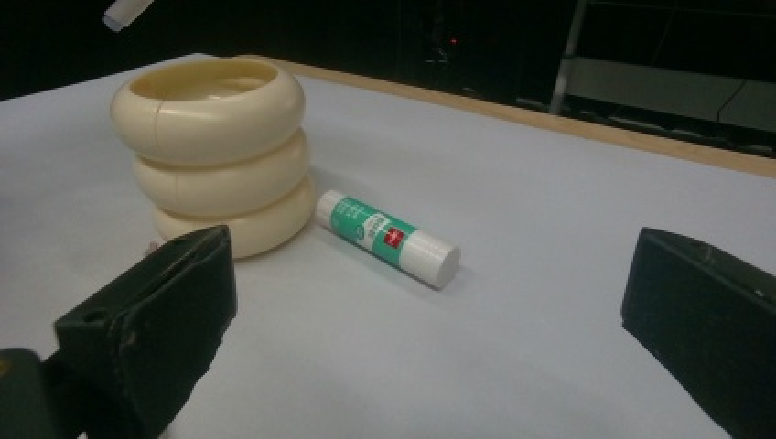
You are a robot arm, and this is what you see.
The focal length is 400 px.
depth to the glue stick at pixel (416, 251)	221 mm
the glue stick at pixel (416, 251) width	25 mm
